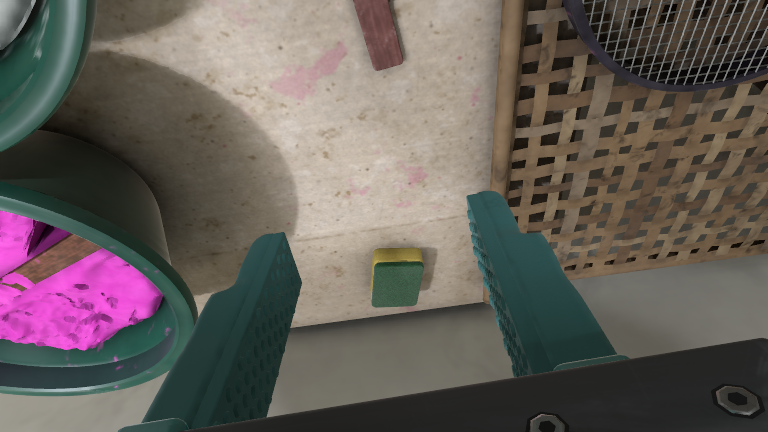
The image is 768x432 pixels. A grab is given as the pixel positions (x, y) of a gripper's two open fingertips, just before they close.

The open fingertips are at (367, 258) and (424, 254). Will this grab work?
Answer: Yes

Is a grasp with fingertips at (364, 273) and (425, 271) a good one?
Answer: Yes

